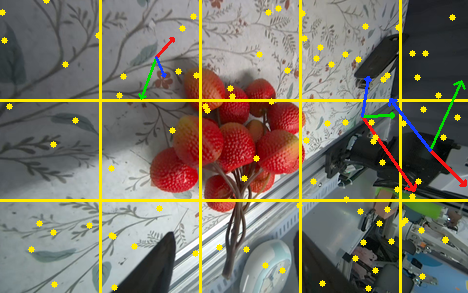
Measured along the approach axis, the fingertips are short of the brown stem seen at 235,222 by 0.037 meters.
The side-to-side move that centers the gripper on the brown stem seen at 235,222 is 0.003 meters to the right.
